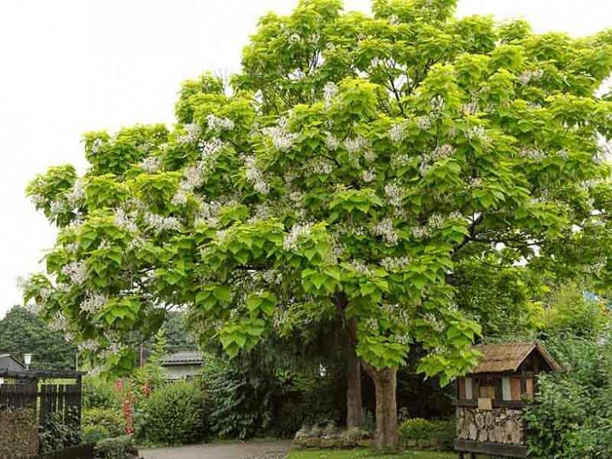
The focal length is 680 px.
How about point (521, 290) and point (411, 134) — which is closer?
point (411, 134)

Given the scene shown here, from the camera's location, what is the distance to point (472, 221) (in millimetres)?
12244

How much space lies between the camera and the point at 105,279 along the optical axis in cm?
991

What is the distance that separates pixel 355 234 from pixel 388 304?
121 cm

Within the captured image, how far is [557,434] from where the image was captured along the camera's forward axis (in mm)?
11157

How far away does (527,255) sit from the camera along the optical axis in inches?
544

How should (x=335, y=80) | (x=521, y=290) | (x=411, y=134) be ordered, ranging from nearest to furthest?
1. (x=411, y=134)
2. (x=335, y=80)
3. (x=521, y=290)

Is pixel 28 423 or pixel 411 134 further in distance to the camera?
pixel 28 423

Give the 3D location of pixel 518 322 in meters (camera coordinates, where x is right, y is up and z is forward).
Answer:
(5.50, -2.41, 17.39)

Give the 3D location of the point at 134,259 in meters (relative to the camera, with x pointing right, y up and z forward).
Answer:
(-2.53, -0.44, 10.06)

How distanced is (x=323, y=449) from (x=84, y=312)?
9928 millimetres

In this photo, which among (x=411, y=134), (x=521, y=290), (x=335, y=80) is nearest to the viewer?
(x=411, y=134)

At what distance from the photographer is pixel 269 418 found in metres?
23.8

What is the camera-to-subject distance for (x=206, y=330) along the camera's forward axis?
40.0 feet

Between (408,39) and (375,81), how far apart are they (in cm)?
106

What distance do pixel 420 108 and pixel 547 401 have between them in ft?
17.5

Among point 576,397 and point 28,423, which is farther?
point 28,423

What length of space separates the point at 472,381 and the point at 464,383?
0.29 meters

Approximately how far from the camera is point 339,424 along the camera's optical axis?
22.1m

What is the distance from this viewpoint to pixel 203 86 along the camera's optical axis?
1489 cm

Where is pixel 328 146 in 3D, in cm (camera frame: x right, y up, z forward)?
(35, 129, 1060)

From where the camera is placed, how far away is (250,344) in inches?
377

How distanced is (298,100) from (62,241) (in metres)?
5.80
